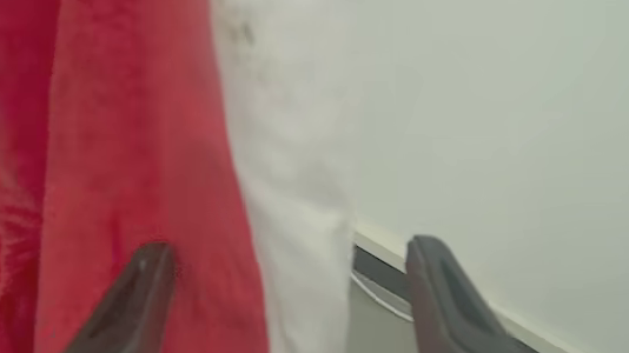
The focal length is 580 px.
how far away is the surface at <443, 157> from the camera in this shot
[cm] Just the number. 70.4
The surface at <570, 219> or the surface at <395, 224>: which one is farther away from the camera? surface at <395, 224>
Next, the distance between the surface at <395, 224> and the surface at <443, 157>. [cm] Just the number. 12.7
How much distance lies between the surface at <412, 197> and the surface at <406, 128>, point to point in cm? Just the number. 9.3
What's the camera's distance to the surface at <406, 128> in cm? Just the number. 71.7
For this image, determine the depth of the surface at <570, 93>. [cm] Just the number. 58.8
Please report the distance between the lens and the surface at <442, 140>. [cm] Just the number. 69.5
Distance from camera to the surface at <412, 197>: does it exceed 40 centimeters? yes
